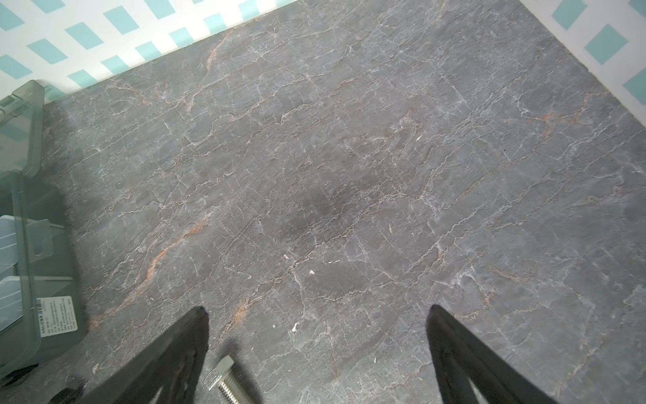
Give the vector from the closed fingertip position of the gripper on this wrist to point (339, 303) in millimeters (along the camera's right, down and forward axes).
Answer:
(21, 45, 113)

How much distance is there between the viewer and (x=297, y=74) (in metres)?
0.301

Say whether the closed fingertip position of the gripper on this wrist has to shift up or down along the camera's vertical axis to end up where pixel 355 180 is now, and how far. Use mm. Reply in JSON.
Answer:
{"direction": "up", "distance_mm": 63}

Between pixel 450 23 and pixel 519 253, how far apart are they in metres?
0.270

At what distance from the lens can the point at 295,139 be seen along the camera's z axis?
0.884 ft

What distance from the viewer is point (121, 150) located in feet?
0.995

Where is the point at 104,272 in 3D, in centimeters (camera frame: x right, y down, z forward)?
(-23.6, 8.3, 25.1)

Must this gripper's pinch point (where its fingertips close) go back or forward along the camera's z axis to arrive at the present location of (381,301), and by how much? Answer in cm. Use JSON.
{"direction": "forward", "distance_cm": 10.9}

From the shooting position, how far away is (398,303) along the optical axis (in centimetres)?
20.1

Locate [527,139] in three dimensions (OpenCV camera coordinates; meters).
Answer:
(0.214, -0.051, 0.230)

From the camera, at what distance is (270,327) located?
210mm

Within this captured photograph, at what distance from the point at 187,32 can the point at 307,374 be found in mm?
479

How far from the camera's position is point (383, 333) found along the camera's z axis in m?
0.195

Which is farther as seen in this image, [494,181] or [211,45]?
[211,45]

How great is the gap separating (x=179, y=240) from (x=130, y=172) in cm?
12.0

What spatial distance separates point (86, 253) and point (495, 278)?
427mm

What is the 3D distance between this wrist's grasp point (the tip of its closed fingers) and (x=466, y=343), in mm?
54

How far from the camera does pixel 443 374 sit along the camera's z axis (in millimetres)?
84

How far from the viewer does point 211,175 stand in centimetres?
27.1

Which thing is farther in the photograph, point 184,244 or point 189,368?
point 184,244

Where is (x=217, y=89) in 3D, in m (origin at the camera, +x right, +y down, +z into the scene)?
(-0.138, -0.134, 0.313)

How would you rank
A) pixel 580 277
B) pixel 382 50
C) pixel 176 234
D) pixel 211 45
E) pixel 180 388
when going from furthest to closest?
pixel 211 45 → pixel 382 50 → pixel 176 234 → pixel 580 277 → pixel 180 388

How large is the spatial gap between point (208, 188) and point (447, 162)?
0.266m

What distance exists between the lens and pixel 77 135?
1.063 ft

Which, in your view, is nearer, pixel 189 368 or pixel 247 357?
pixel 189 368

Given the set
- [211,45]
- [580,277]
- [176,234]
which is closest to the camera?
[580,277]

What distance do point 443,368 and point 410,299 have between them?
0.406ft
